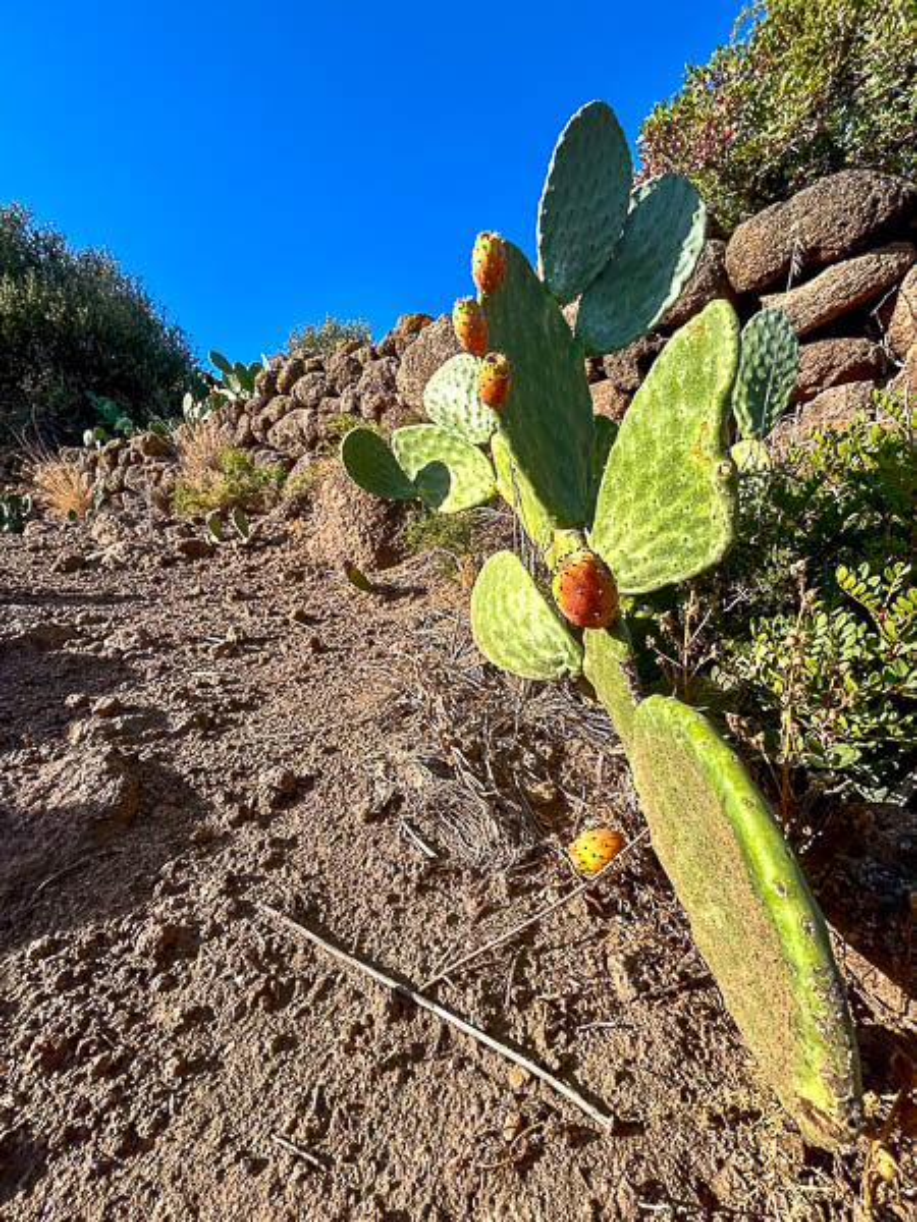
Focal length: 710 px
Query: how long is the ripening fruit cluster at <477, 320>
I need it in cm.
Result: approximately 19.7 centimeters
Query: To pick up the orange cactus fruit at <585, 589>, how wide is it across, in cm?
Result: approximately 5.5 centimeters
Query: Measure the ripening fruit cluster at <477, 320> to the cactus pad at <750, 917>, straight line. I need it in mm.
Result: approximately 660 millimeters
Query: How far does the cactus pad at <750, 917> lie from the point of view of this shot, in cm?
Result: approximately 49.8 centimeters
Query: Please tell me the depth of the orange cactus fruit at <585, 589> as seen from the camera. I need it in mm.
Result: approximately 621 millimeters
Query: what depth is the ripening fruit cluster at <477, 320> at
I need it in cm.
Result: approximately 81.2 centimeters
